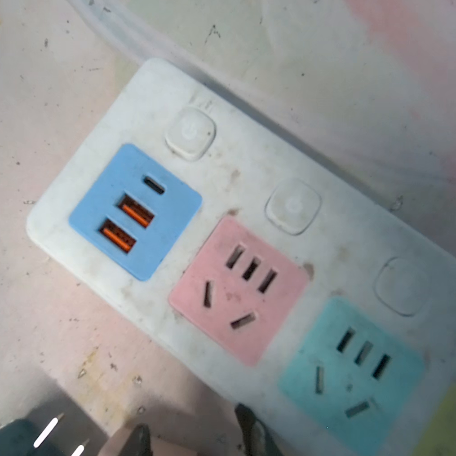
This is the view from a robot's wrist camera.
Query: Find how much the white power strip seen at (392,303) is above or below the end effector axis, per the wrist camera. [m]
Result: up by 0.033 metres
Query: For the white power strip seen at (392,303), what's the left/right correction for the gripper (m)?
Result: right by 0.064 metres
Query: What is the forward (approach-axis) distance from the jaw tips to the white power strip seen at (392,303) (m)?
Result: 0.021 metres
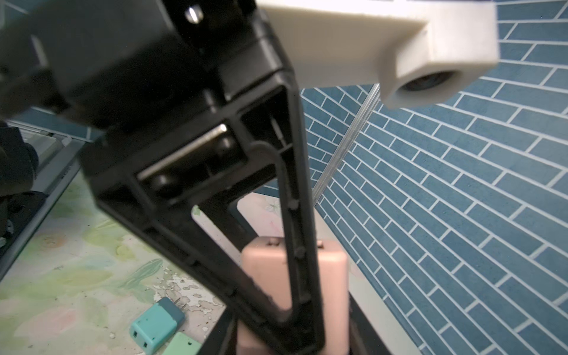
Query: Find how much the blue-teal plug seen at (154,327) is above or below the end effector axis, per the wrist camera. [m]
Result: down by 0.172 metres
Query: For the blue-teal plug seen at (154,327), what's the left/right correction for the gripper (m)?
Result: left by 0.166 metres
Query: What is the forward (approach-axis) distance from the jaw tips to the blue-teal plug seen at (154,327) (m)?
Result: 0.084 metres
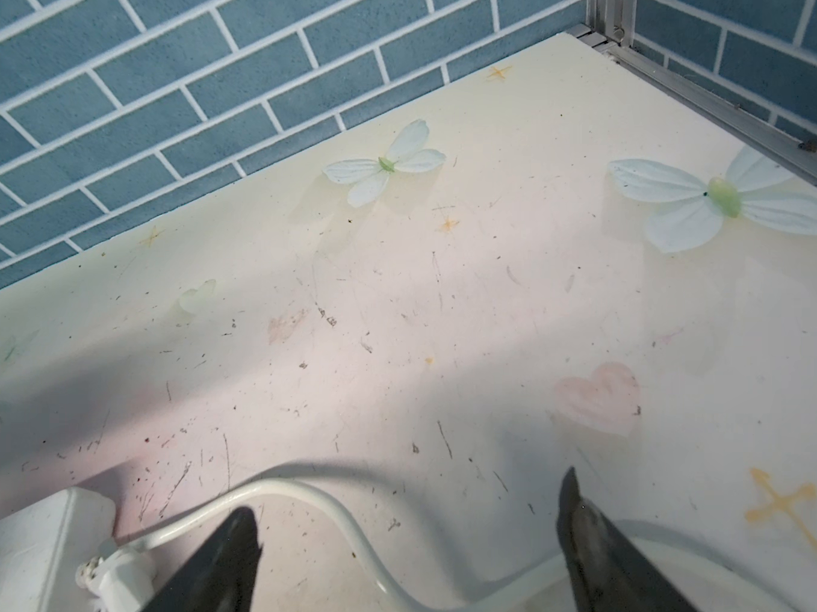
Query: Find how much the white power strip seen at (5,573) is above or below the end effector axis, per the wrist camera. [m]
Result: down by 0.109 metres
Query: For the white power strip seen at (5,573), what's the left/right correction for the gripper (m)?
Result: left by 0.188 metres
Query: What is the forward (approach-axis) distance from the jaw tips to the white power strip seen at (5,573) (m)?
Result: 0.050 metres
